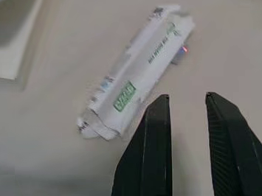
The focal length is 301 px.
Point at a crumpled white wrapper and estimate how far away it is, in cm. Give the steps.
Location: (136, 73)
Endpoints: (116, 61), (153, 85)
Apparent span = sqrt((153 - 116)**2 + (85 - 61)**2) = 44 px
Real span ~ 3.3 cm
Depth = focal length * real span / apparent span = 301 * 3.3 / 44 = 22.6 cm
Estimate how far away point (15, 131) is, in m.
0.194
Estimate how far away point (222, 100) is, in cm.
10.3
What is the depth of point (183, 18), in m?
0.266
